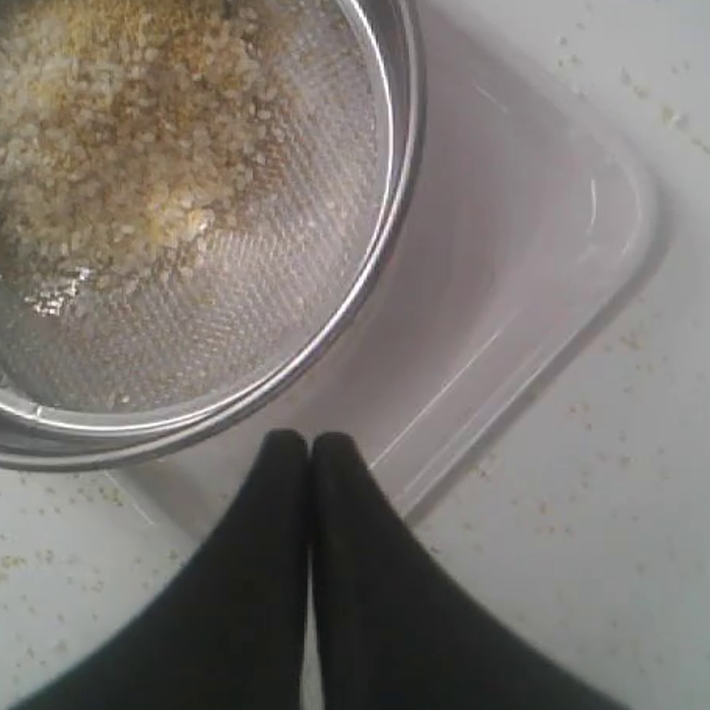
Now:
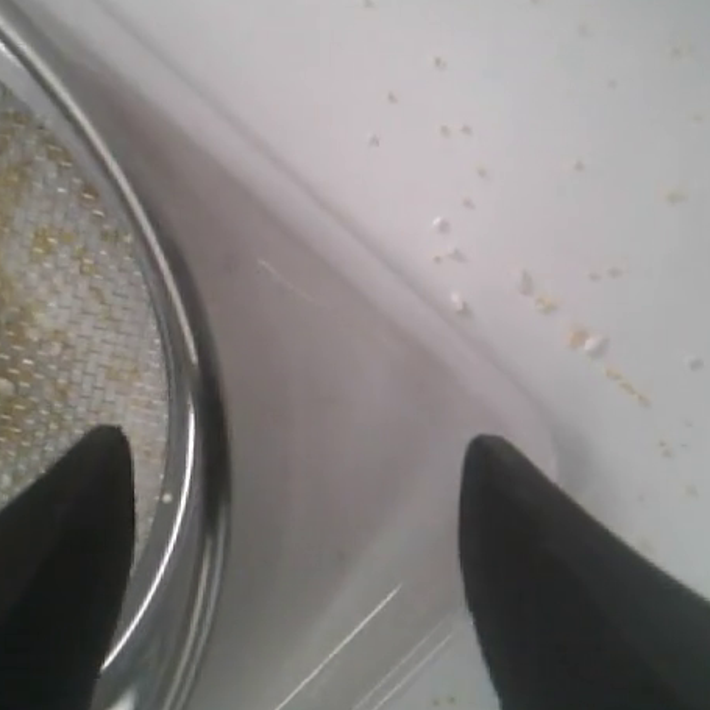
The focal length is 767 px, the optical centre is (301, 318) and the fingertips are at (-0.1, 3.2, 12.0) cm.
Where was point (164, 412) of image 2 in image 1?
[368, 167]
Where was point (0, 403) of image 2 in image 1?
[275, 147]
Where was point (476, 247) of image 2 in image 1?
[588, 54]
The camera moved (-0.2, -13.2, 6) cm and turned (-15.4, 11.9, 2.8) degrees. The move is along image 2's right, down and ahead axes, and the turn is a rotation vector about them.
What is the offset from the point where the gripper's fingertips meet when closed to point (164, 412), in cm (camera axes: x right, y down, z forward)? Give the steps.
In image 1: (368, 167)
Lens distortion: small
Without the rotation = (368, 167) rotated by (15.4, -11.9, -2.8) degrees = (192, -66)
Disparity in y = -66 - 412 = -478 px
Pixels from centre = -66 - 318 = -384 px
Depth = (focal length * move down - pixels from centre * move ahead) / disparity = (767 * (-13.2) - (-384) * 6) / (-478) = (-10124.4 - (-2304)) / (-478) = -7820.4 / (-478) = 16.4 cm
Right of the camera = (x - centre x) * depth / focal length = (164 - 301) * 16.4 / 767 = -2.9 cm
Down from the camera = (y - centre y) * depth / focal length = (412 - 318) * 16.4 / 767 = 2.0 cm
From the fingertips = (right, down, depth) - fingertips = (-2.9, 2.0, 16.4) - (-0.1, 3.2, 12.0) = (-2.8, -1.2, 4.4) cm
Between the fingers? no
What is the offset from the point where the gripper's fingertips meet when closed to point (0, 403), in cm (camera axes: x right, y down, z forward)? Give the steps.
In image 1: (275, 147)
Lens distortion: small
Without the rotation = (275, 147) rotated by (15.4, -11.9, -2.8) degrees = (84, -94)
Disparity in y = -94 - 403 = -497 px
Pixels from centre = -94 - 318 = -412 px
Depth = (focal length * move down - pixels from centre * move ahead) / disparity = (767 * (-13.2) - (-412) * 6) / (-497) = (-10124.4 - (-2472)) / (-497) = -7652.4 / (-497) = 15.4 cm
Right of the camera = (x - centre x) * depth / focal length = (0 - 301) * 15.4 / 767 = -6.0 cm
Down from the camera = (y - centre y) * depth / focal length = (403 - 318) * 15.4 / 767 = 1.7 cm
From the fingertips = (right, down, depth) - fingertips = (-6.0, 1.7, 15.4) - (-0.1, 3.2, 12.0) = (-5.9, -1.5, 3.4) cm
Between the fingers? no
